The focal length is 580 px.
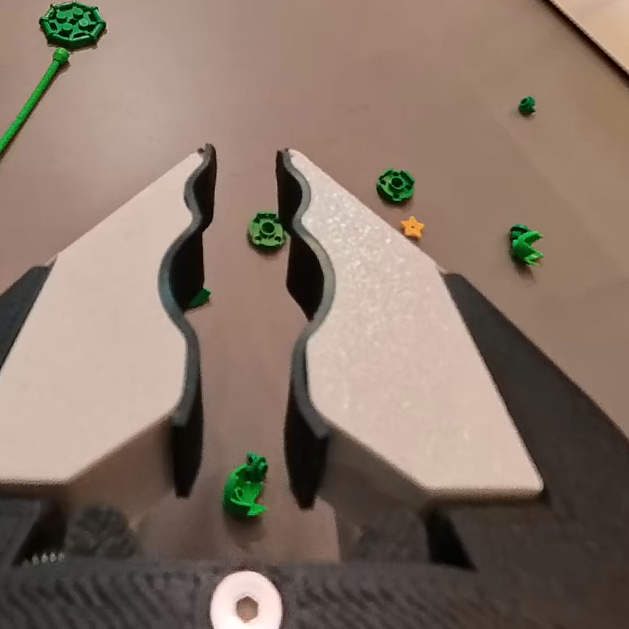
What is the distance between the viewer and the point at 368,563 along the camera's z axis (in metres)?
0.06

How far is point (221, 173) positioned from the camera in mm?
236

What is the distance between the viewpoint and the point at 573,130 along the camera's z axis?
0.29 m

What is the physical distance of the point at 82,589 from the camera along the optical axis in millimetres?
55

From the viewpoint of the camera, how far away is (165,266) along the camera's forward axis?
9.2 centimetres

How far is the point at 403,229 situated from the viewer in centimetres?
24.6

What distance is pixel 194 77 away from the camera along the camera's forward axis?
251mm

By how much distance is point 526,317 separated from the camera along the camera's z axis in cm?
24.6
